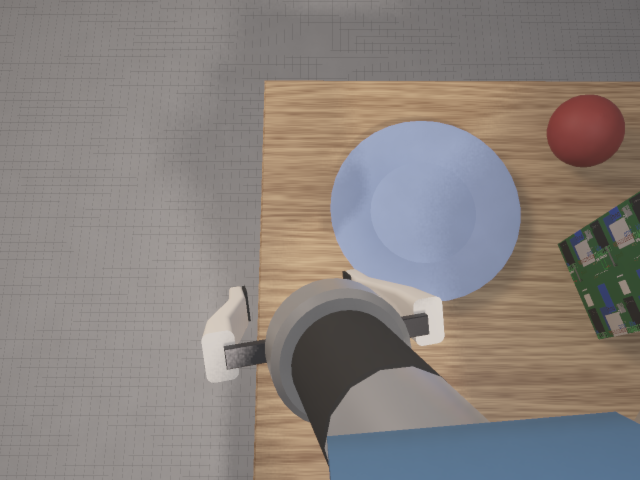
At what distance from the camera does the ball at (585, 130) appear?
0.524m from the camera.
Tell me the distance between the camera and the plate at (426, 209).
Roughly 0.566m from the viewpoint.
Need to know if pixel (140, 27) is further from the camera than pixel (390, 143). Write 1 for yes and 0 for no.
1
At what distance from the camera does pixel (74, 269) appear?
I'd estimate 1.232m.
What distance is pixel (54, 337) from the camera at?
Maybe 1.196m.
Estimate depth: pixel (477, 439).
That's 0.141m.
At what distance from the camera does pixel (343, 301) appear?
Roughly 0.284m from the viewpoint.
